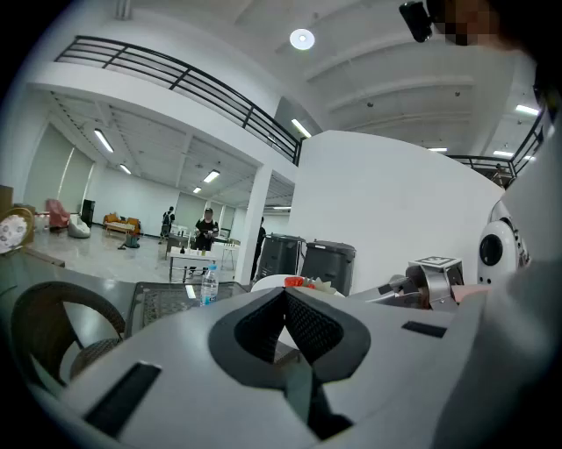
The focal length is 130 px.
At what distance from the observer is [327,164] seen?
98.36 inches

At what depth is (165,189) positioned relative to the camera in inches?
170.58

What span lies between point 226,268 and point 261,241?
1509 millimetres

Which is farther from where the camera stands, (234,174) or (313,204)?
(234,174)

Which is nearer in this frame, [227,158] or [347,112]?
[227,158]

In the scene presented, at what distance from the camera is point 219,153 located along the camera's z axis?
8.059 feet

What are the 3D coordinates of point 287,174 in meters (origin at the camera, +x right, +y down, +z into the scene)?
(0.121, -1.067, 2.766)

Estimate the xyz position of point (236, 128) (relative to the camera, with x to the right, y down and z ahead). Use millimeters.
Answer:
(-746, -1564, 1847)

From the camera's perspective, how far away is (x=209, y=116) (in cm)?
150.8

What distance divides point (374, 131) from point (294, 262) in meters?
5.260

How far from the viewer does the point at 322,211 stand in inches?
93.90

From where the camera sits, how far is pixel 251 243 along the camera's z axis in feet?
7.398

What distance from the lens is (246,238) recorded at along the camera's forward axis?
2.230 metres

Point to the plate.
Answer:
(268, 283)

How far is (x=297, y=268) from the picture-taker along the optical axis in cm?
195.1

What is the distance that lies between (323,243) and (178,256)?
190.9 cm

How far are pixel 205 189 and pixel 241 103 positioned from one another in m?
3.955
